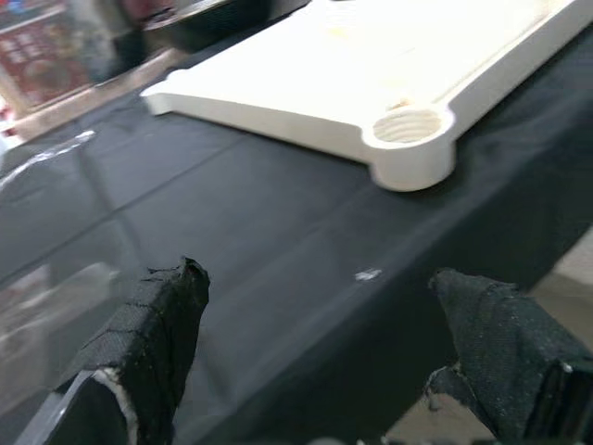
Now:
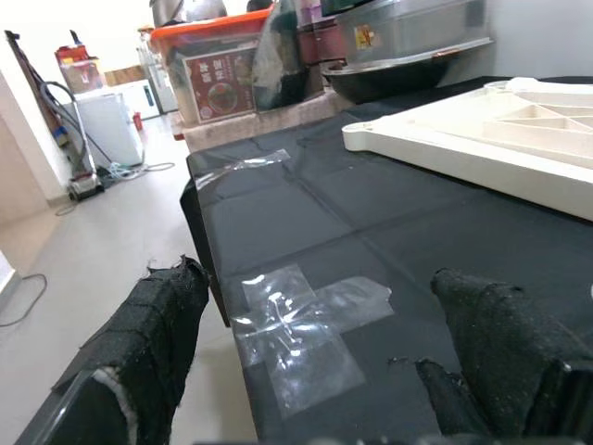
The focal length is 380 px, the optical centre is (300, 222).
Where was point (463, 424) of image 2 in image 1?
on the gripper
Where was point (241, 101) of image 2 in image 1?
[72, 76]
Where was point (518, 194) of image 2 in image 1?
[272, 133]
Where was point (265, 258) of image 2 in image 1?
[19, 264]
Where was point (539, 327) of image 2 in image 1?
on the gripper
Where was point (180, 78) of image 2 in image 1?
out of view
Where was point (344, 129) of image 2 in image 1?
[144, 93]
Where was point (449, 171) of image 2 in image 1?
[228, 121]
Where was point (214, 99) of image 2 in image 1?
[37, 81]
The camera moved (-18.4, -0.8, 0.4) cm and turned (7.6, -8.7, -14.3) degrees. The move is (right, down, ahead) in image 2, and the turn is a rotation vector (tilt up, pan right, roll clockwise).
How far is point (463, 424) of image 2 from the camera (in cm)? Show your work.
In image 1: it moves with the camera, so can't triangulate
Estimated depth ≈ 8.2 cm
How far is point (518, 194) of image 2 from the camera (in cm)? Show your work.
In image 1: (272, 133)
Lens distortion: small
Corrected for the turn = (272, 133) rotated by (-7.6, 8.7, 14.3) degrees = (346, 187)
Disparity in x = 346 - 518 = -172 px
Pixels from centre = 346 - 300 = 46 px
Depth = (focal length × move right - pixels from centre × move ahead) / disparity = (380 × (-18.4) - 46 × 0.4) / (-172) = (-6992 - 18.4) / (-172) = -7010.4 / (-172) = 40.8 cm
